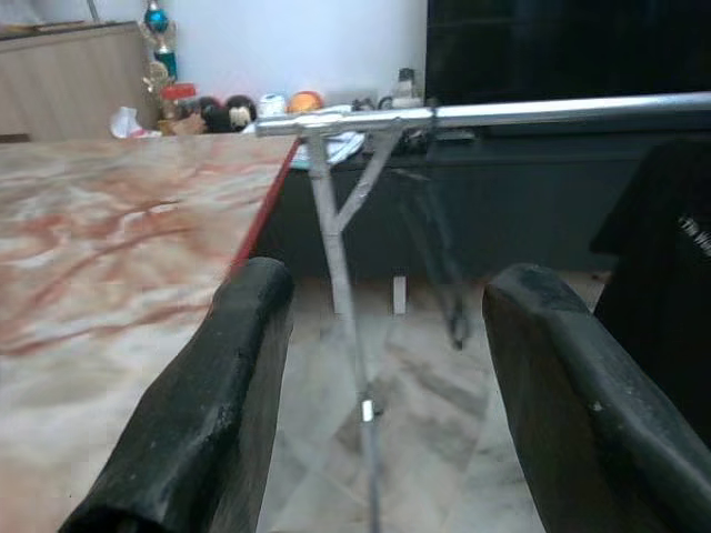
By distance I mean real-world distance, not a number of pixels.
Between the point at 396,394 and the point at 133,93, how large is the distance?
3.603 feet

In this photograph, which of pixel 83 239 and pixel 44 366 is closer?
pixel 44 366

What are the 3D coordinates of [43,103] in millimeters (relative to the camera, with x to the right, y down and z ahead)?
(-657, -350, 926)

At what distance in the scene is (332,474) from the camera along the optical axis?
3.267 feet

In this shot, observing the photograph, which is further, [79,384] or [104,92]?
[104,92]

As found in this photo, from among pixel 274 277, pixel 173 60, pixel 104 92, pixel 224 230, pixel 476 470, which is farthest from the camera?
pixel 173 60

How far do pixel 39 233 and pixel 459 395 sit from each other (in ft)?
3.29

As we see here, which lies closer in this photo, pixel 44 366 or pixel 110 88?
pixel 44 366

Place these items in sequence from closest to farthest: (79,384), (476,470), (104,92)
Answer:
(79,384) < (476,470) < (104,92)

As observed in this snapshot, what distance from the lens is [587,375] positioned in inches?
2.45

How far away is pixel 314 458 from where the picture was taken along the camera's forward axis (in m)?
1.03

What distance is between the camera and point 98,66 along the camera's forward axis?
1098mm

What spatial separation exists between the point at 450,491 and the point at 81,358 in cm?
87.4

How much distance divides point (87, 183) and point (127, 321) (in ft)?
1.02

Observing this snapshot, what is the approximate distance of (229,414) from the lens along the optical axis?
5.8 centimetres

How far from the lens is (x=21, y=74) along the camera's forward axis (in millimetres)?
878

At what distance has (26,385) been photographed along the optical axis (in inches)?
10.05

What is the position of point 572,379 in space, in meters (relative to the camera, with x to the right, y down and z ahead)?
(0.031, 0.016, 0.064)

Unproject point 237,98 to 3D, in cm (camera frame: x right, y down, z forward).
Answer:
(-35.0, -50.1, 129.1)

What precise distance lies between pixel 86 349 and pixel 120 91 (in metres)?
1.14

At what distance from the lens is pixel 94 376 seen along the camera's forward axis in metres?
0.26

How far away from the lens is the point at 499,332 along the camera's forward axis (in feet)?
0.31

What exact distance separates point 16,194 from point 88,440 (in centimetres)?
42.7
